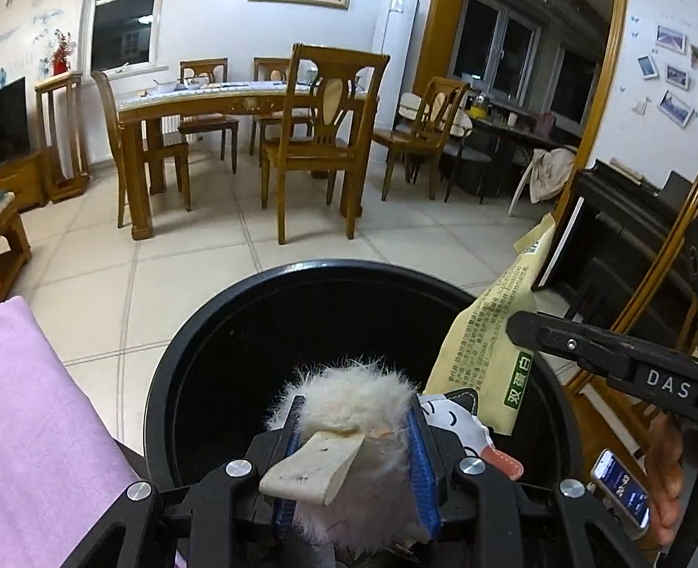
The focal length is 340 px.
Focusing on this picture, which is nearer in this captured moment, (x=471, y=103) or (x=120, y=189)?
(x=120, y=189)

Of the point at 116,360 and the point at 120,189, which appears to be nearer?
the point at 116,360

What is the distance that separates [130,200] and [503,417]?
188.5 centimetres

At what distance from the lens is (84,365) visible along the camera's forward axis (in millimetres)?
936

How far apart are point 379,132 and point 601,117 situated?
1629mm

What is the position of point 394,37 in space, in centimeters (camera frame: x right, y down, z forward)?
(40.4, -234.2, 254.9)

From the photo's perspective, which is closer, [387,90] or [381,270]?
[381,270]

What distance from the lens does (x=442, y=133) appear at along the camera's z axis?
232.5 centimetres

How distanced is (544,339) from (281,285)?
0.19 m

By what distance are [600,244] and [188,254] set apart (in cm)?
215.2

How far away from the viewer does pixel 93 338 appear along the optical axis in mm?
1040

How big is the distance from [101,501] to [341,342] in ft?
0.73

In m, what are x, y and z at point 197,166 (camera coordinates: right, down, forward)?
(-1.308, -1.055, 2.624)

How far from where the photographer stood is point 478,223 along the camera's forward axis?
242.2cm

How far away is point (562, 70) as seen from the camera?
3420 mm

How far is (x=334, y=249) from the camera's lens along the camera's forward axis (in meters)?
1.76

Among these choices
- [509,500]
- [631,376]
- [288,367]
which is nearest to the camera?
[509,500]

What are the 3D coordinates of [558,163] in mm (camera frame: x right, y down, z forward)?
(1505, -932, 2017)

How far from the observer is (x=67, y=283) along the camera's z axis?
4.125ft

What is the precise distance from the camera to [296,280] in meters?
0.26

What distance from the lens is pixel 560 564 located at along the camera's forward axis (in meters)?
0.04

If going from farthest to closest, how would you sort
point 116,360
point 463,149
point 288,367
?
point 463,149 → point 116,360 → point 288,367

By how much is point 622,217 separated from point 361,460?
1.60 meters
